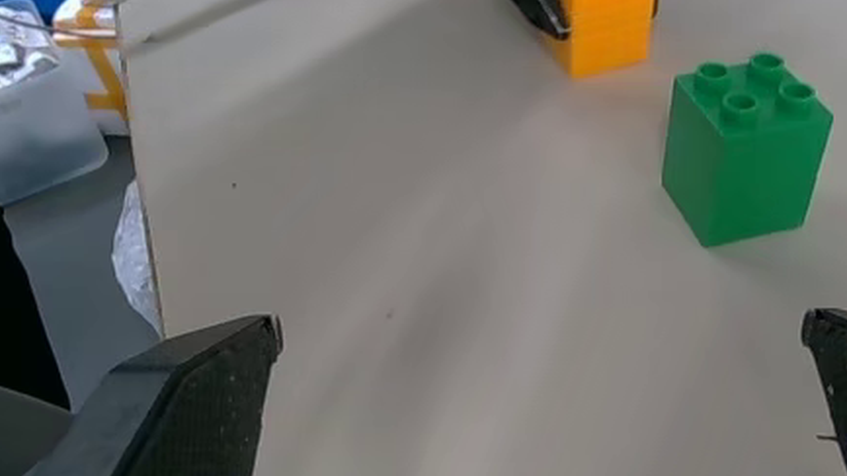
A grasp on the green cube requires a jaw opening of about 4.1 cm.
